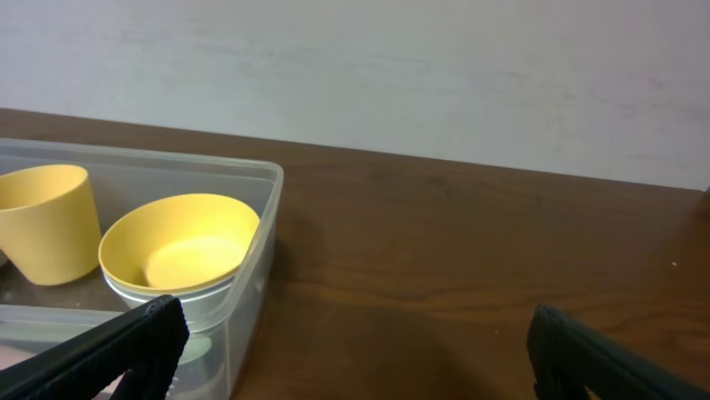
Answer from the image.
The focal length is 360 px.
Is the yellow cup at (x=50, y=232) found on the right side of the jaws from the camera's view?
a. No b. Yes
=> a
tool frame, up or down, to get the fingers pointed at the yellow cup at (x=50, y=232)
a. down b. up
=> a
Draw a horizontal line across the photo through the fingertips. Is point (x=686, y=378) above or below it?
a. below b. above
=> a
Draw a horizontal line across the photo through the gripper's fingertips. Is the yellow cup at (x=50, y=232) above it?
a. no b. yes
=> b
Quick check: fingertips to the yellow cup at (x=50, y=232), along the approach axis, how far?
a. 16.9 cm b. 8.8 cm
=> a
